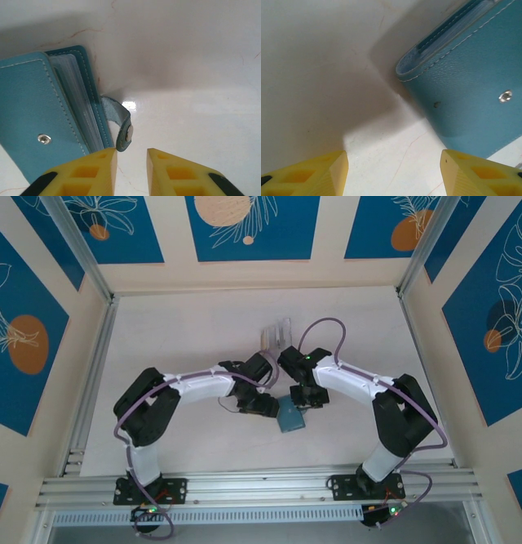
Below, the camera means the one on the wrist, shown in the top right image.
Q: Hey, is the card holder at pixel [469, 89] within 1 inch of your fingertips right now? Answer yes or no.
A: No
